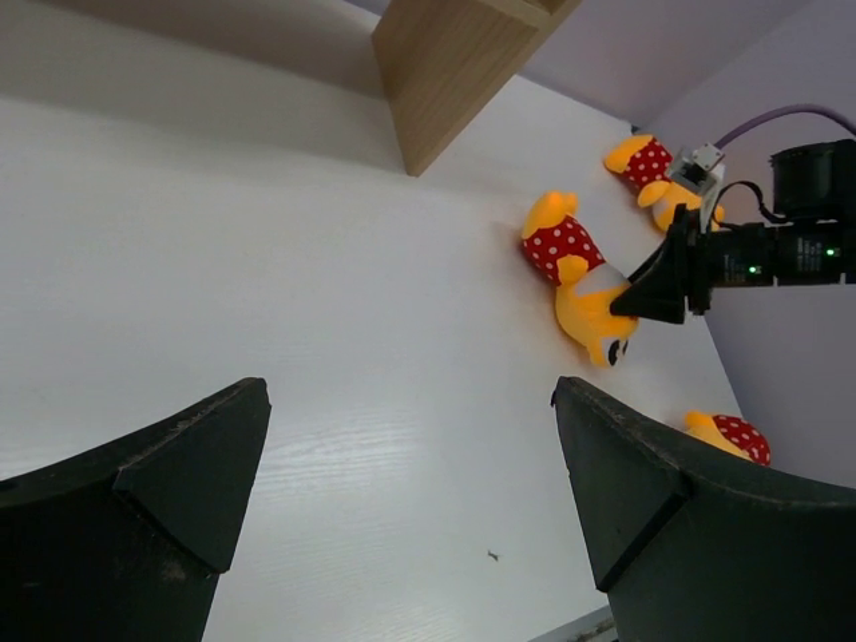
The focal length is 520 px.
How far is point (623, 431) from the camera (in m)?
0.098
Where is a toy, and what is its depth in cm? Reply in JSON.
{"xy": [559, 248], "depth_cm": 57.0}
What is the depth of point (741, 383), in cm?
81.4
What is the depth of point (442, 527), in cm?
42.2
